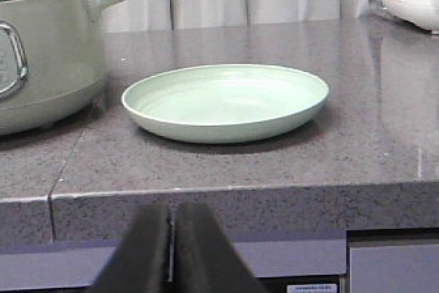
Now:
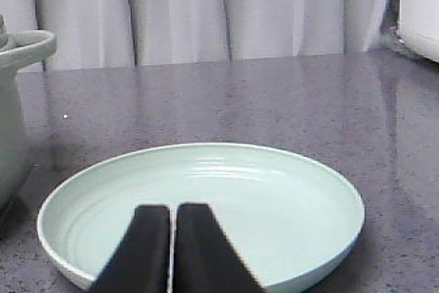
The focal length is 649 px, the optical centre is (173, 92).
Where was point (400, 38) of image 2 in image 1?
[384, 6]
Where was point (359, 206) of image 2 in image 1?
[326, 89]
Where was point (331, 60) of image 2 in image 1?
[329, 24]
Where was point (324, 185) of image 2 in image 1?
[306, 83]
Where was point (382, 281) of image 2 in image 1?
[337, 131]
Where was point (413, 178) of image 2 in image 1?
[371, 87]
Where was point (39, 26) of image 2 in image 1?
out of view
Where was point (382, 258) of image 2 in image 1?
[340, 122]
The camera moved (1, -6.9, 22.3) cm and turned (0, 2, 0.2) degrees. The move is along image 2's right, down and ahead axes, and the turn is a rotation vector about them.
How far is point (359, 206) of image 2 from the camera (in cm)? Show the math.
In image 1: (326, 89)
Lens distortion: small
Without the rotation = (326, 89) rotated by (0, -2, -0.2) degrees = (302, 89)
Disparity in y = 89 - 206 = -117 px
Pixels from centre = 89 - 92 = -3 px
Depth = (focal length * move down - pixels from centre * move ahead) / disparity = (649 * (-6.9) - (-3) * 22.3) / (-117) = (-4478.1 - (-66.9)) / (-117) = -4411.2 / (-117) = 37.7 cm
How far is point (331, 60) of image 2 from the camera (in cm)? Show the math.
In image 1: (329, 24)
Lens distortion: small
Without the rotation = (329, 24) rotated by (0, -2, -0.2) degrees = (305, 24)
Disparity in y = 24 - 60 = -36 px
Pixels from centre = 24 - 92 = -68 px
Depth = (focal length * move down - pixels from centre * move ahead) / disparity = (649 * (-6.9) - (-68) * 22.3) / (-36) = (-4478.1 - (-1516.4)) / (-36) = -2961.7 / (-36) = 82.3 cm
